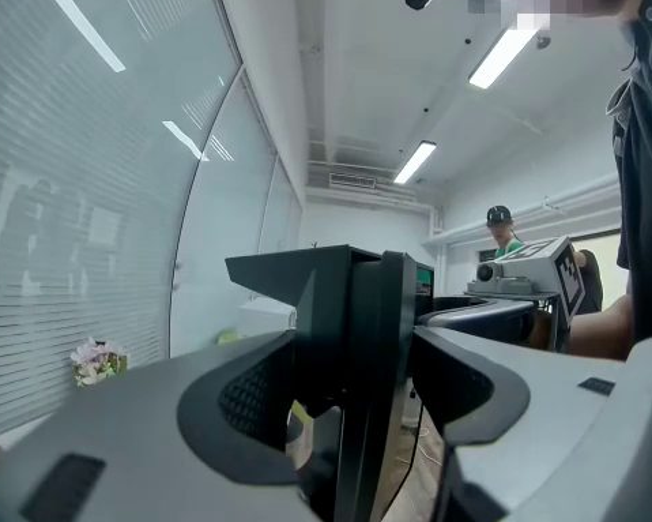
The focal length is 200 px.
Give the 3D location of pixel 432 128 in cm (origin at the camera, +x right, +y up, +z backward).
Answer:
(135.3, 169.8, -208.9)

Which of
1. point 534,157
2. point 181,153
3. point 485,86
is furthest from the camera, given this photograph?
point 534,157

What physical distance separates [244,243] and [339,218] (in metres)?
2.806

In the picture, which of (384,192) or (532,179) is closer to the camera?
(532,179)

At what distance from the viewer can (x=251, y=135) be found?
52.03 inches

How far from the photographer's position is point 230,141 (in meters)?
1.087

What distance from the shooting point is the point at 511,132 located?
1.762m

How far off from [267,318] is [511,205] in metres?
3.153

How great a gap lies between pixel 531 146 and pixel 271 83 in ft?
10.189

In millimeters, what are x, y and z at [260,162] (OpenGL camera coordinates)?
(-579, 821, -1617)

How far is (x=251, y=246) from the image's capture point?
5.743 ft

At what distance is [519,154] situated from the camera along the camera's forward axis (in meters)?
1.801

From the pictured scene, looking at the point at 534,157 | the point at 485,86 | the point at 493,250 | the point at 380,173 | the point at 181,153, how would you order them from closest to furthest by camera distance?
the point at 181,153 < the point at 485,86 < the point at 534,157 < the point at 493,250 < the point at 380,173

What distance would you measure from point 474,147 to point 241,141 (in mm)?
3121

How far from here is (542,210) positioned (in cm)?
131.9

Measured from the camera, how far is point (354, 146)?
3.143m

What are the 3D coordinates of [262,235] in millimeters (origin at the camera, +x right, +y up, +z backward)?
(-620, 240, -1961)

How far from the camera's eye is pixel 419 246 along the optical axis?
412.7 cm

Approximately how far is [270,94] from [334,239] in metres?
2.943

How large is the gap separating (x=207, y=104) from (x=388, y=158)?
3.247 m

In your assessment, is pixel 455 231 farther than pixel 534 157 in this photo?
Yes

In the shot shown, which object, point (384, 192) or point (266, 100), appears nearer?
point (266, 100)

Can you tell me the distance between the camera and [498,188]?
2.250 metres
